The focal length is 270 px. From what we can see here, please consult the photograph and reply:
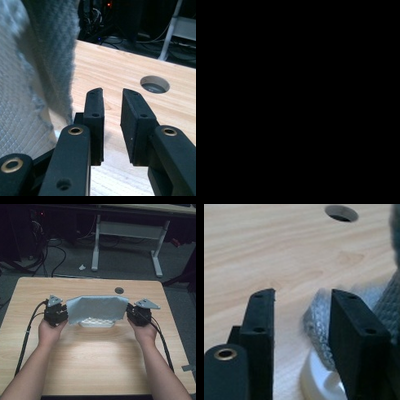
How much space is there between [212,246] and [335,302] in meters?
0.219

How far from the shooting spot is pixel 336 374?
0.173 meters

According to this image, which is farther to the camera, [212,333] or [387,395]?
[212,333]

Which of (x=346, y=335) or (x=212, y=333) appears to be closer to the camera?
(x=346, y=335)

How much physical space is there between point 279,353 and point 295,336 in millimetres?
22

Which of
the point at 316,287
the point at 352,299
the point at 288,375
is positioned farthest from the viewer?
the point at 316,287

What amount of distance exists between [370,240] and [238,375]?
1.063ft

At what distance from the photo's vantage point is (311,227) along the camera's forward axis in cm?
34.8

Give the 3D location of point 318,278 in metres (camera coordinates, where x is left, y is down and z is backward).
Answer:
(-0.016, -0.024, -0.280)

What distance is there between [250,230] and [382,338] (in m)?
0.270

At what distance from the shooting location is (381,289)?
287mm

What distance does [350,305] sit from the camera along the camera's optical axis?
0.305 ft

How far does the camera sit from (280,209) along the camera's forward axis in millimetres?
363

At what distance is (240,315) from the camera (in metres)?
0.226

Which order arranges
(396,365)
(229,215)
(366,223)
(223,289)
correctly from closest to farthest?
(396,365), (223,289), (229,215), (366,223)

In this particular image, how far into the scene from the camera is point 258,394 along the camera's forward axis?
0.259 ft

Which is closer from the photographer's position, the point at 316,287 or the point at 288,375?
the point at 288,375

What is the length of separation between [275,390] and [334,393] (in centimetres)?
4.3

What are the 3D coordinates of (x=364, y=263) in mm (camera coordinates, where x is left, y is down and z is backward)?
(-70, -44, -315)

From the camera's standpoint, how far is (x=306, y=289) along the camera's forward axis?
26.6cm

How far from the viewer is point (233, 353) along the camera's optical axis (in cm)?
6.9

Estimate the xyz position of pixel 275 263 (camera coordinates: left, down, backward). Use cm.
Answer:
(2.8, -4.1, -28.3)

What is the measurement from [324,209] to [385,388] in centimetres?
34.6
